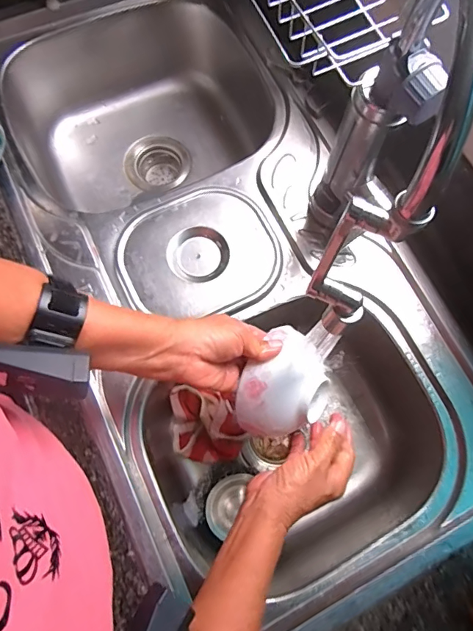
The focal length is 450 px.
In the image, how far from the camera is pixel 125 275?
0.544 metres

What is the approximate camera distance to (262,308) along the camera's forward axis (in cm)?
53.9

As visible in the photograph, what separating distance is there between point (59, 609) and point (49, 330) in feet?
0.587

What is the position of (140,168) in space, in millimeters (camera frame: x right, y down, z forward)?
(-172, -266, 796)

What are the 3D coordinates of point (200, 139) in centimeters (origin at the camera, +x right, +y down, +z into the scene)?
(-6.3, -31.2, 77.6)

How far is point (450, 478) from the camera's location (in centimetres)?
48.9

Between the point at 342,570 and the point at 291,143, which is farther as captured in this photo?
the point at 291,143

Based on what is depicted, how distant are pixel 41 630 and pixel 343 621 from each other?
317 mm

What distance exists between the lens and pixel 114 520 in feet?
1.498

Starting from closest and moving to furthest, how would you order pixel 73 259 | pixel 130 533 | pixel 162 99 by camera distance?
1. pixel 130 533
2. pixel 73 259
3. pixel 162 99

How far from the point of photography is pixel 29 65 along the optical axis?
2.310 ft

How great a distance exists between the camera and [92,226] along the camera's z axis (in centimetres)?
55.6

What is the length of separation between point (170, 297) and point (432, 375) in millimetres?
318

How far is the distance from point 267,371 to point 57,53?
653mm

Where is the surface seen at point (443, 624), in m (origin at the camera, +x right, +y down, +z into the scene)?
(0.200, 0.297, 0.440)

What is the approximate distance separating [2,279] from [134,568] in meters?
0.302

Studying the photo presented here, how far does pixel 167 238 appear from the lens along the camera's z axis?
0.549 m

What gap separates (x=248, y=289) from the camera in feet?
1.762

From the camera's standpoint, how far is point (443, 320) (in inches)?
20.50

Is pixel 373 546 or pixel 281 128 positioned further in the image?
pixel 281 128

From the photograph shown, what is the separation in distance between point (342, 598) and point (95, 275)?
43.0cm

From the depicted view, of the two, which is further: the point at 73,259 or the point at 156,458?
the point at 156,458

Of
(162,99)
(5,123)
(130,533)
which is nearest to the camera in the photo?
(130,533)
